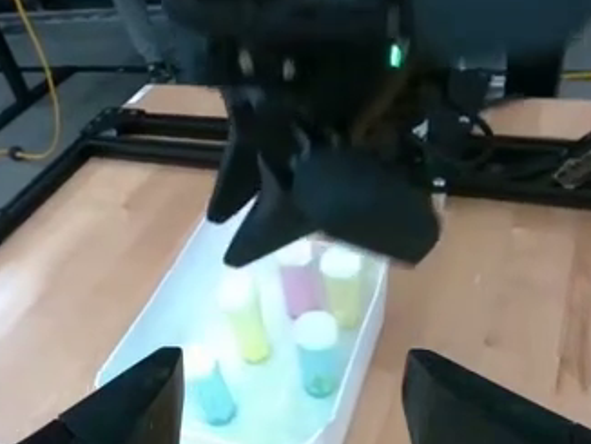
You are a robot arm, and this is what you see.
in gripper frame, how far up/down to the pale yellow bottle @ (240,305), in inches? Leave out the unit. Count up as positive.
-3.9
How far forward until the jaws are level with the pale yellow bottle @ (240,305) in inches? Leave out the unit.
11.2
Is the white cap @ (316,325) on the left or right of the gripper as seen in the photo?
right
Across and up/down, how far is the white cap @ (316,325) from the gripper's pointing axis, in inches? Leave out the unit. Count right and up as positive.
(1.5, -3.7)
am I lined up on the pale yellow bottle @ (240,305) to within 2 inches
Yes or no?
no
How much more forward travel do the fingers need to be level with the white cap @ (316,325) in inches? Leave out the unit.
9.5
